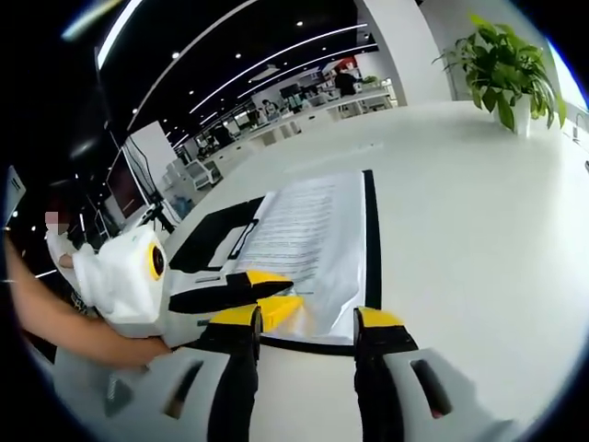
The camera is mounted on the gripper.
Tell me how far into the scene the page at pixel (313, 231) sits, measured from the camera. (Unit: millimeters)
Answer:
I'd say 260 mm.
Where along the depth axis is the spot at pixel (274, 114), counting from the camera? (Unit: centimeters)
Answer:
Close to 493.6 cm.
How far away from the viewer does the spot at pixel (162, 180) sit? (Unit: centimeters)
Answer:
Around 332.6 cm.
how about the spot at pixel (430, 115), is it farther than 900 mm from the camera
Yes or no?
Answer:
no
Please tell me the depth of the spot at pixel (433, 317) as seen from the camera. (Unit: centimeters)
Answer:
Close to 12.0 cm.
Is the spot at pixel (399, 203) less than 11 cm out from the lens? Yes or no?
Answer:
no
